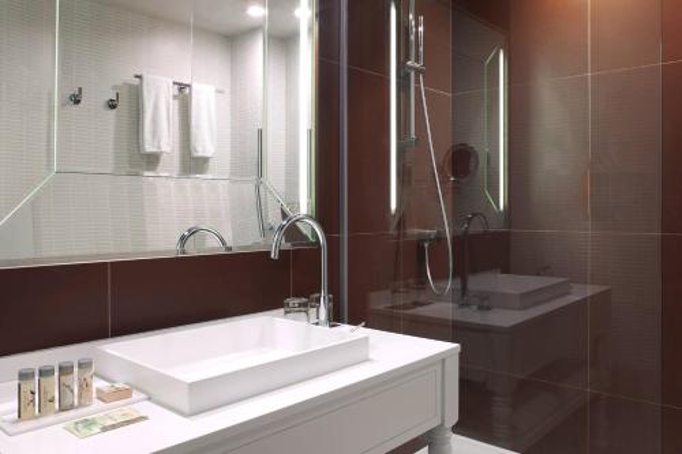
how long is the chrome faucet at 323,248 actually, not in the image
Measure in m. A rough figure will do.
About 0.3 metres.
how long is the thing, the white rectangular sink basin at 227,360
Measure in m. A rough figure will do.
About 0.6 metres.
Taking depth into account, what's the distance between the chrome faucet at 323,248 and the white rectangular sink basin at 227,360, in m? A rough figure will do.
About 0.4 metres.
